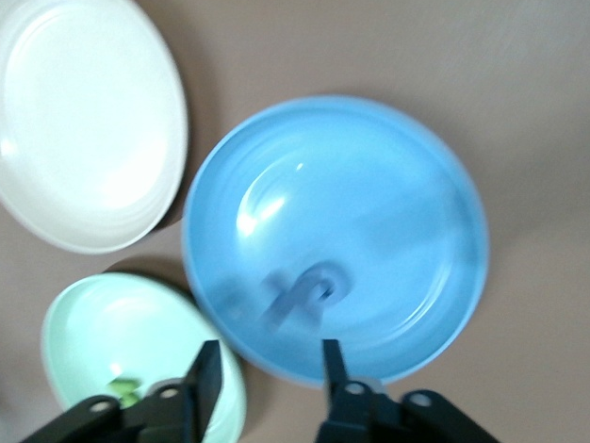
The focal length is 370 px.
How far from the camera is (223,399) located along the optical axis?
311 millimetres

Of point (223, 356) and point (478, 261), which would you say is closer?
point (478, 261)

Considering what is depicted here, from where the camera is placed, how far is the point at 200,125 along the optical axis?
0.264 m

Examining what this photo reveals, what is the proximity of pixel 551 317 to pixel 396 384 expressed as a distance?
11.7 cm

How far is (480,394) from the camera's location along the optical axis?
25.9cm

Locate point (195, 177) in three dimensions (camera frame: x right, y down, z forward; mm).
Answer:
(-75, -33, 274)

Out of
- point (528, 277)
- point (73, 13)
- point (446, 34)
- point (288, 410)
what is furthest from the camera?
point (288, 410)

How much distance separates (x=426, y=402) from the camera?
4.10 inches

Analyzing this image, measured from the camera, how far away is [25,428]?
1.385 ft

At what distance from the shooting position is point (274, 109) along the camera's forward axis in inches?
8.95

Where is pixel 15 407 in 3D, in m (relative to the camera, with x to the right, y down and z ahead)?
(-0.322, 0.215, 0.417)

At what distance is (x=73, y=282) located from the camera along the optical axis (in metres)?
0.339

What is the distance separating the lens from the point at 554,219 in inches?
8.57

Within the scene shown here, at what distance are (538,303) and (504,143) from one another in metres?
0.106

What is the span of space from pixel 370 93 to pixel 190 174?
5.59 inches

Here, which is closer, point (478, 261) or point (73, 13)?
point (478, 261)

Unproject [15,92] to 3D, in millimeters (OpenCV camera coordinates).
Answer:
(-227, -104, 294)

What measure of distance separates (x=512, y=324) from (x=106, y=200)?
31.6 cm

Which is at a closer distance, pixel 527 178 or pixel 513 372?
pixel 527 178

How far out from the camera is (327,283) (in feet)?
0.860

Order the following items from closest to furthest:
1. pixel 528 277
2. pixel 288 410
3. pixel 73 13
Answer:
pixel 528 277, pixel 73 13, pixel 288 410

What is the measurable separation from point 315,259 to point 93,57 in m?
0.221

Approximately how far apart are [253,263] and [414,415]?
186 millimetres
